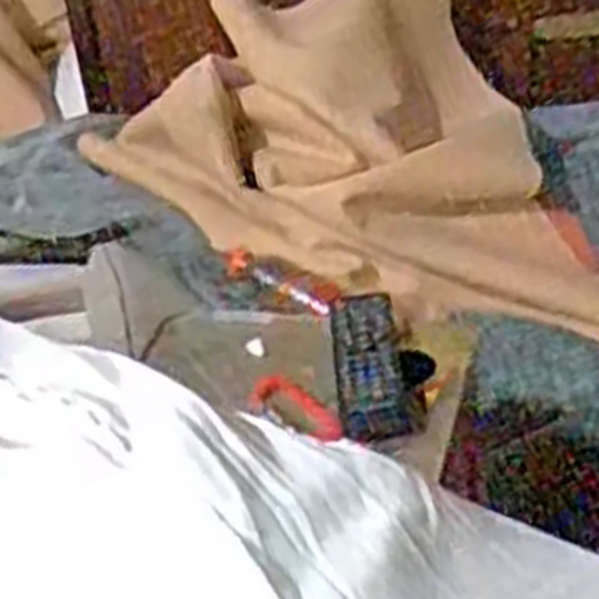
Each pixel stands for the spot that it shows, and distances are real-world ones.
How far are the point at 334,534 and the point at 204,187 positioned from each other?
2.913 ft

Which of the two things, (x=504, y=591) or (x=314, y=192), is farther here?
(x=314, y=192)

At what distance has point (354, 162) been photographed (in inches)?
44.65

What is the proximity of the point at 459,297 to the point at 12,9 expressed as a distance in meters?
0.718

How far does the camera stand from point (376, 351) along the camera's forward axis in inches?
33.74

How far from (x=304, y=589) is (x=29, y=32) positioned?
4.356 feet

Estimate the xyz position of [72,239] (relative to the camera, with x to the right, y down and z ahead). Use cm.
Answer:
(-22.5, -5.8, 125.1)

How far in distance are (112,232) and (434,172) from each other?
1.088 feet

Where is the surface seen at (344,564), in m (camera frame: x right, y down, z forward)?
(0.012, 0.068, 0.316)

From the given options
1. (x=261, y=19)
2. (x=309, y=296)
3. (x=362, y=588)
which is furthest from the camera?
(x=261, y=19)

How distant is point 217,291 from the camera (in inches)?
44.66

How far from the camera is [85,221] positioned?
4.106 ft

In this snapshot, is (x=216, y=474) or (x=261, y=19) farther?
(x=261, y=19)

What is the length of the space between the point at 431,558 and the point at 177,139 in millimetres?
907

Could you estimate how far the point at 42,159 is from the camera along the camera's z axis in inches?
51.26

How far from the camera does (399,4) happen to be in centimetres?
117.8

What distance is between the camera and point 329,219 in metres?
1.100

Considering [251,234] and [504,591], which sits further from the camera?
[251,234]

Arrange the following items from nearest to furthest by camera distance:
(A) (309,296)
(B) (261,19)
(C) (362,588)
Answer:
(C) (362,588)
(A) (309,296)
(B) (261,19)

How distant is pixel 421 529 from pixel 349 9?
3.046ft

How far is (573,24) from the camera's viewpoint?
1.323 metres

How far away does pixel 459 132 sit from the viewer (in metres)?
1.104

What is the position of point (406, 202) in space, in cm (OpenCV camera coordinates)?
(9.4, -8.4, 110.6)
